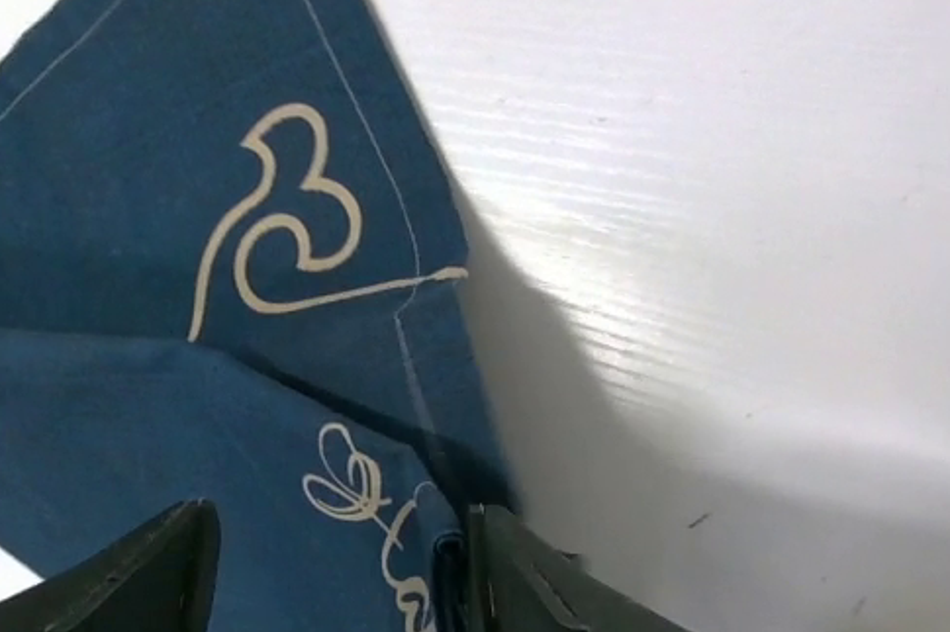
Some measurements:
1. would 0.4 m of forward travel leave the gripper short of the navy cloth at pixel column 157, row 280
No
2. Please say if the navy cloth is on the left or right of the tool.
Left
